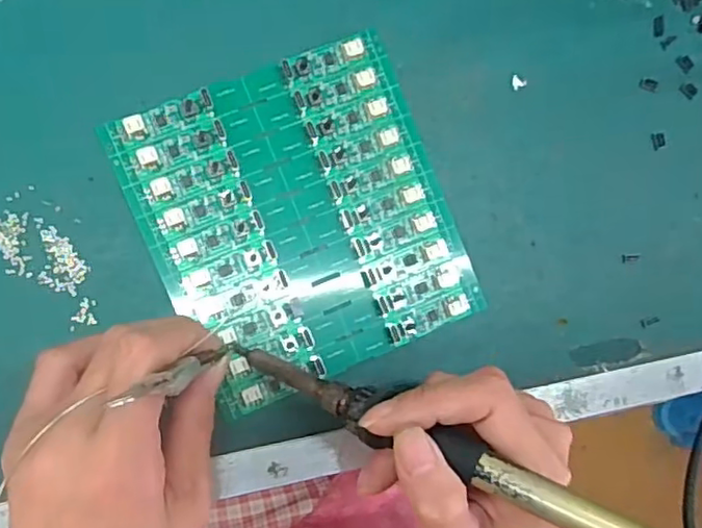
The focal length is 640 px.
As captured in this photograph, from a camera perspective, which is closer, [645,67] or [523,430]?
[523,430]

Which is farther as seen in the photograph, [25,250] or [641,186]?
[641,186]

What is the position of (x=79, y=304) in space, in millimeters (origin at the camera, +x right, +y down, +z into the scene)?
(-118, 19, 276)

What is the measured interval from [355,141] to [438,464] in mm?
158

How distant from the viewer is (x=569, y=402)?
0.314 meters

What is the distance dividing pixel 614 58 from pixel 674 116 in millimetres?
42

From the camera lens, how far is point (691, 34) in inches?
13.93

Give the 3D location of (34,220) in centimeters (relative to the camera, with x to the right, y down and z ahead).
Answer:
(-13.6, -1.7, 27.7)

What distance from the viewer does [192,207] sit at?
291 mm

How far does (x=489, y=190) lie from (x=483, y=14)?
84 mm

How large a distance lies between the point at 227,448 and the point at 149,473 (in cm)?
7.7

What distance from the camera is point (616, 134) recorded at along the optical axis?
342mm

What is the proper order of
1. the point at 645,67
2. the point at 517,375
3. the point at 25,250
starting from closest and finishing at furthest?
the point at 25,250
the point at 517,375
the point at 645,67

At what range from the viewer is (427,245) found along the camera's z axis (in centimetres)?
31.0

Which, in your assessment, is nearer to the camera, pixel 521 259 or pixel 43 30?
pixel 43 30

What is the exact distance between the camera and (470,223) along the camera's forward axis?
0.318 m

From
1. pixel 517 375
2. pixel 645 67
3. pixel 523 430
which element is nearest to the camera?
pixel 523 430

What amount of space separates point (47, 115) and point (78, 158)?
0.022 m

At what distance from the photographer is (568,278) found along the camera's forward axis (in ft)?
1.071

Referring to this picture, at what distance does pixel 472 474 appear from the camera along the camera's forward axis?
0.719ft

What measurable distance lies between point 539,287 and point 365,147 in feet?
0.356

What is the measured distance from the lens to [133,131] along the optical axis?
28.7 cm

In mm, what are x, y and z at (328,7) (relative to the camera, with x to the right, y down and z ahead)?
(-11, -114, 319)
